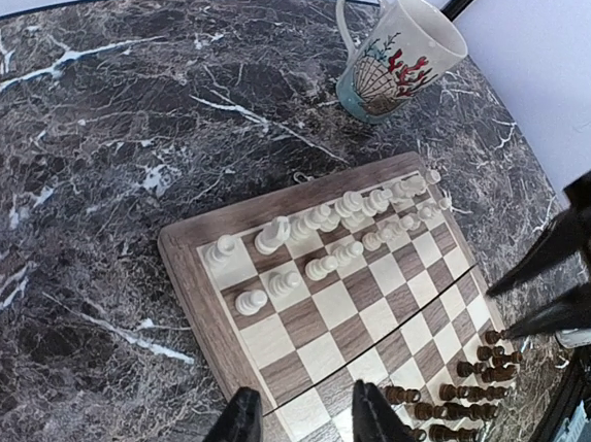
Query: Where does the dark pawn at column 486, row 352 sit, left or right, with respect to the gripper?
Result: right
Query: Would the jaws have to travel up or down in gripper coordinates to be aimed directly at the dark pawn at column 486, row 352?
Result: down
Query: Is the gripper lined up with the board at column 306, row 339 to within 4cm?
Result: no
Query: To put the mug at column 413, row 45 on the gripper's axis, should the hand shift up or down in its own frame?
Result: up
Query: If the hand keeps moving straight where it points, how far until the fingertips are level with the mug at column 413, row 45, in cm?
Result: about 26.7cm
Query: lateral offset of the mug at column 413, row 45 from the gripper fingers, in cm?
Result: right: 10.1cm
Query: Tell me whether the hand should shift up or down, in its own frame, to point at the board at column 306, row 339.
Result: down
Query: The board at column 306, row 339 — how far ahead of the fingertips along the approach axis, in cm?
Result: about 12.1cm
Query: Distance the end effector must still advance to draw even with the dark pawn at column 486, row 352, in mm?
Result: about 155mm
